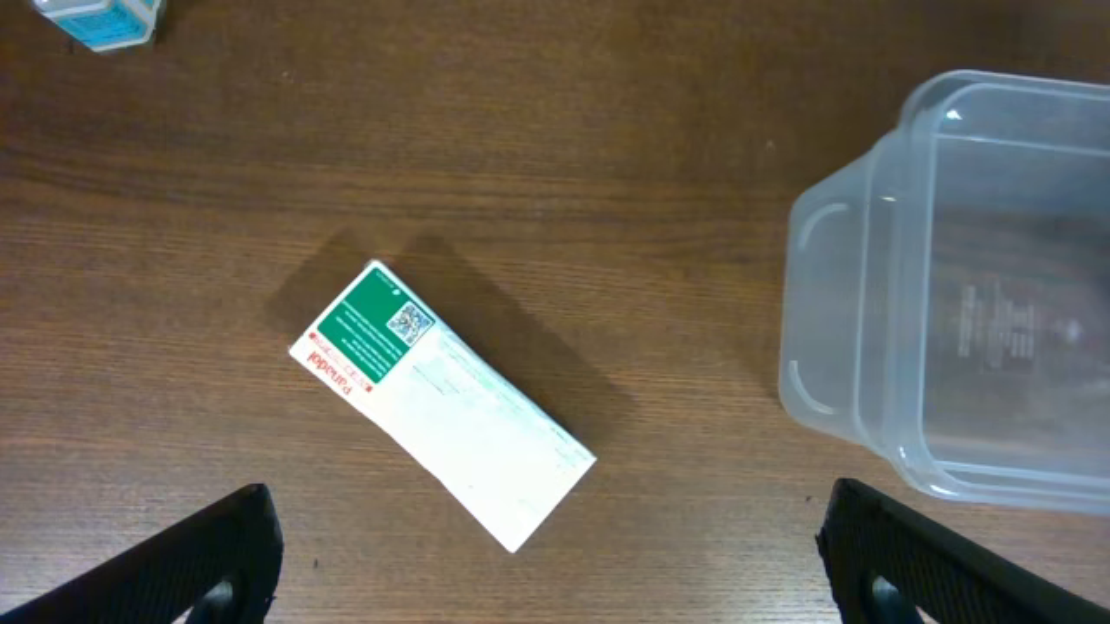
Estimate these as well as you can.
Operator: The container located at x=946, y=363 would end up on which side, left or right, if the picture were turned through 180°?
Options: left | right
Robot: left
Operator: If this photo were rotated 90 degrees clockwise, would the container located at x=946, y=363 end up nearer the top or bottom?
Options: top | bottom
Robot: bottom
